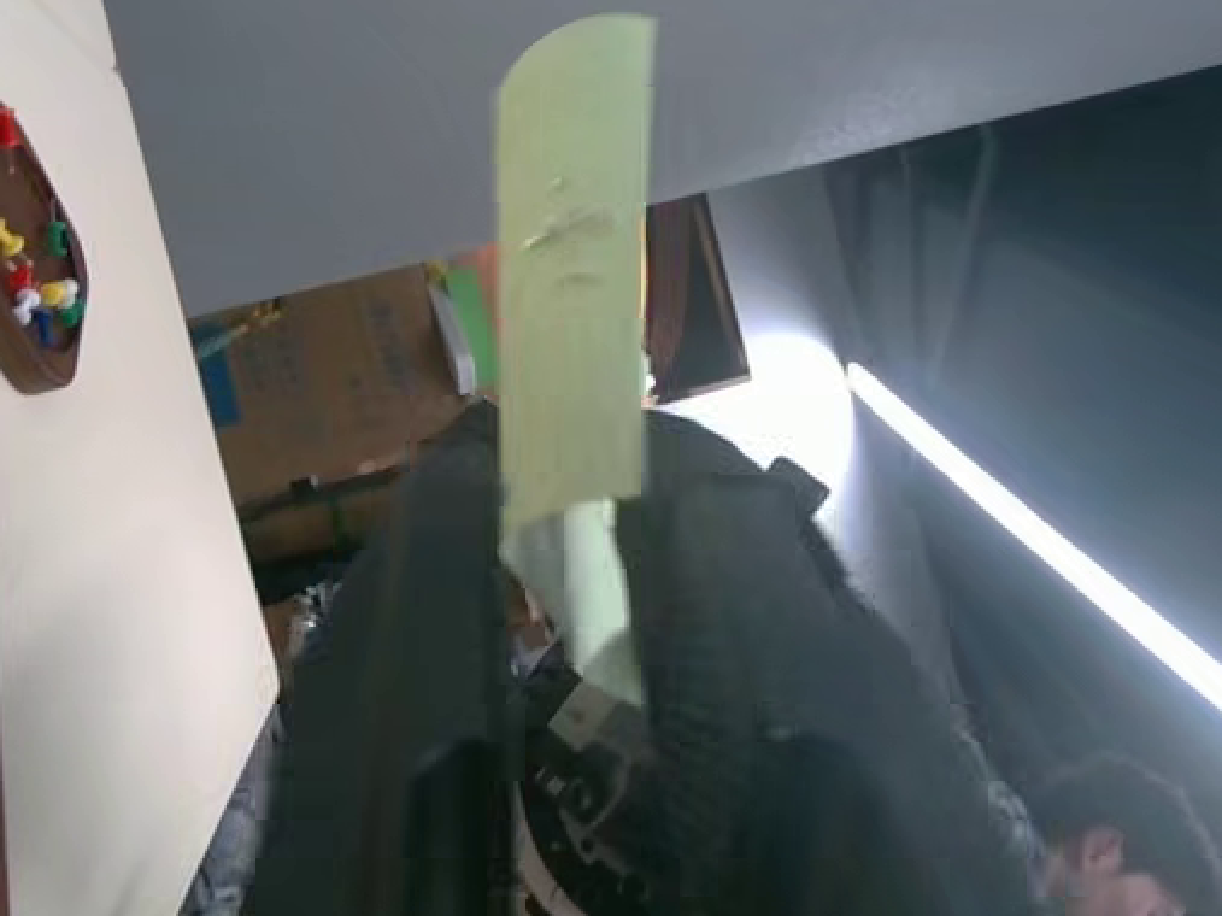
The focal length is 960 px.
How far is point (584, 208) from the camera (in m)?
0.081
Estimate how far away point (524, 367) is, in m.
0.080
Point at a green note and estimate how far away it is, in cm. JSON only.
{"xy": [572, 321], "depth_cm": 7.8}
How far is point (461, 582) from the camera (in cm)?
6.9
